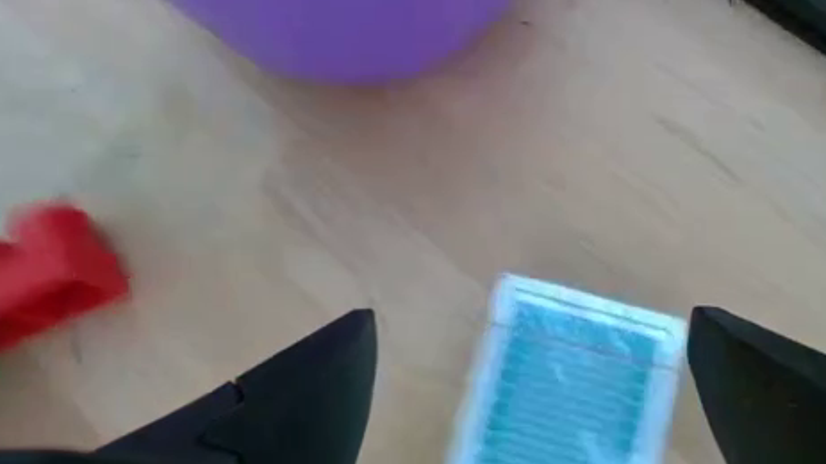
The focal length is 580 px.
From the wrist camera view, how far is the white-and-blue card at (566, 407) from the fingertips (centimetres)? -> 9.6
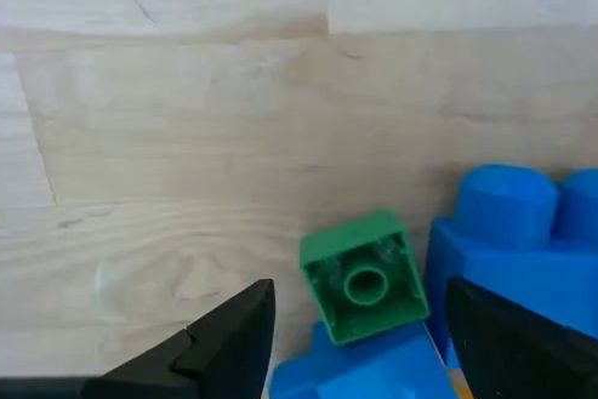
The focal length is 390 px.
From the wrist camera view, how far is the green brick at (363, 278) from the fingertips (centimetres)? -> 0.7
